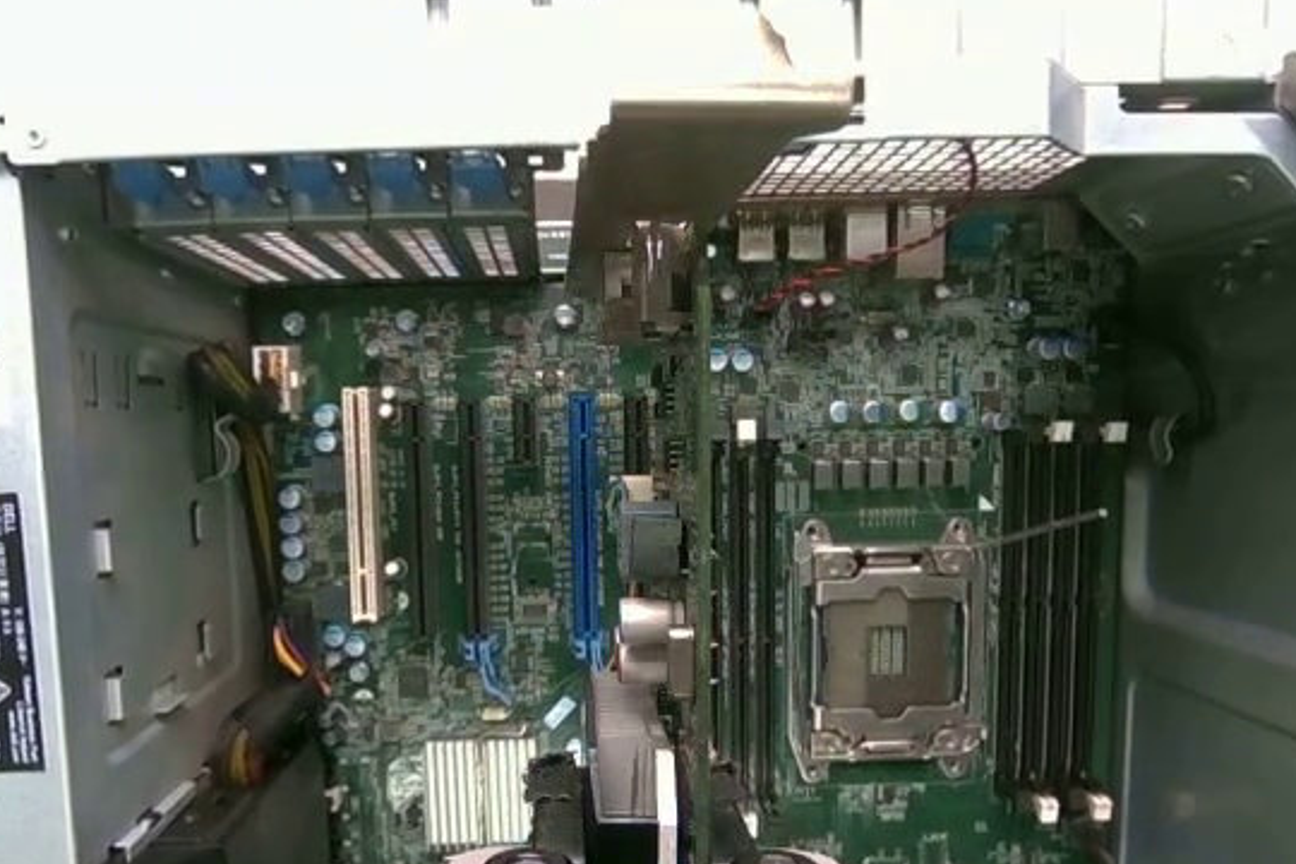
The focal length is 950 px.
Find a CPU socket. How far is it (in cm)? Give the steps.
Location: (886, 618)
Endpoints: (886, 546), (886, 759)
Apparent size = 759 - 546 = 213 px
Physical size: about 8.3 cm
Distance from the camera = focal length * physical size / apparent size = 950 * 8.3 / 213 = 37.0 cm
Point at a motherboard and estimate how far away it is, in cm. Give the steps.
Location: (846, 474)
Endpoints: (278, 547), (1114, 558)
Apparent size = sqrt((1114 - 278)^2 + (558 - 547)^2) = 836 px
Physical size: about 31.7 cm
Distance from the camera = focal length * physical size / apparent size = 950 * 31.7 / 836 = 36.0 cm
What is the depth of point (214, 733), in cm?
30.5
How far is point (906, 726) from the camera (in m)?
0.363
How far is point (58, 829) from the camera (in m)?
0.218
